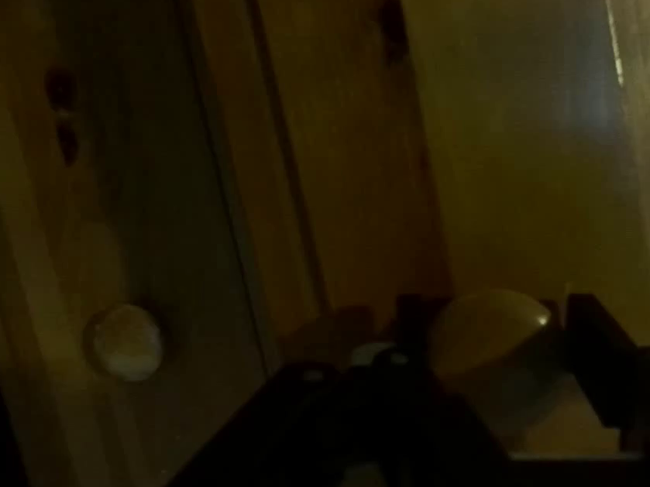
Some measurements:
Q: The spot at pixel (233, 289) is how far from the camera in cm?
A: 33.3cm
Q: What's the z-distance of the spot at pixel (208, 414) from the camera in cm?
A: 35.0cm
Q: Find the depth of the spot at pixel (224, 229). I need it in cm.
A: 33.1cm
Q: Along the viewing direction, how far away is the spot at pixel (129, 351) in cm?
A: 35.2cm
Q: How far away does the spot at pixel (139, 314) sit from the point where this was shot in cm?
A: 34.8cm
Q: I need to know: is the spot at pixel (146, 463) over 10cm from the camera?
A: yes
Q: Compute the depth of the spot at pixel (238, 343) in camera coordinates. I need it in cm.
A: 33.6cm
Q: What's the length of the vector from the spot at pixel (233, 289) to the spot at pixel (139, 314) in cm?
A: 6.0cm
